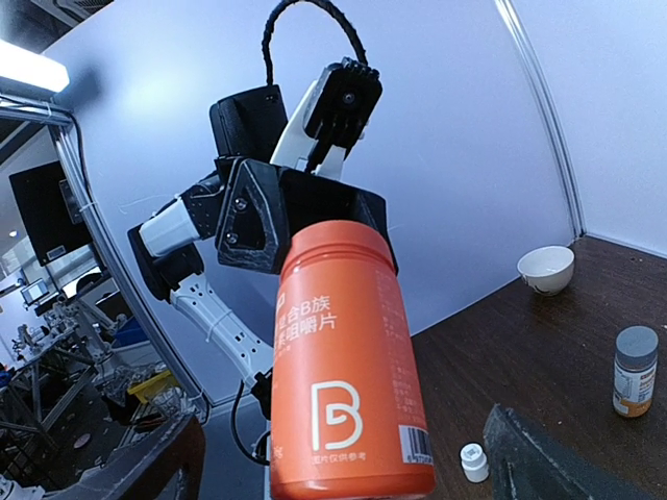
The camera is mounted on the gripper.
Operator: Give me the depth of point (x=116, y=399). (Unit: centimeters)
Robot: 82.3cm.
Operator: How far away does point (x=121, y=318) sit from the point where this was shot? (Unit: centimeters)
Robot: 108.5cm.
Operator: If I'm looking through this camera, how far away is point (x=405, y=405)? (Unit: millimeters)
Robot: 96mm.
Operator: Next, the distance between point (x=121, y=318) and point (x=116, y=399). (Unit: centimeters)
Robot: 34.8cm.
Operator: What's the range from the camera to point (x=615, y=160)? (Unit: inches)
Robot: 22.4in.
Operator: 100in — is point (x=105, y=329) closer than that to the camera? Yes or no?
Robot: Yes.
